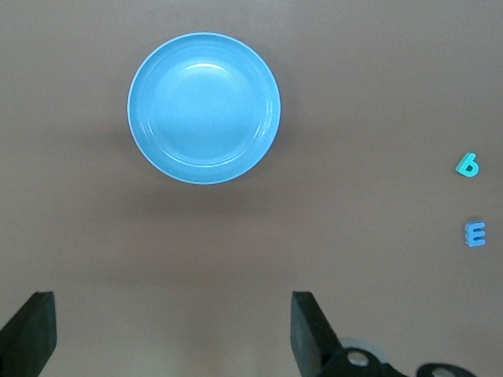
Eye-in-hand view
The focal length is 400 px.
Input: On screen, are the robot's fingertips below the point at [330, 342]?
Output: No.
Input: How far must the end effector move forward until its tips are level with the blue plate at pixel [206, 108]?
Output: Roughly 379 millimetres.
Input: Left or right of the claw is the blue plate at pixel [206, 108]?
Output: Going by the photo, right.
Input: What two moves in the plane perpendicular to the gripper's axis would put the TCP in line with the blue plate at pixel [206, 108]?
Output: The gripper should go 18 millimetres right and 83 millimetres up.
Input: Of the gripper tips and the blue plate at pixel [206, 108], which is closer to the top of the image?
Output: The blue plate at pixel [206, 108] is closer to the top edge than the gripper tips.
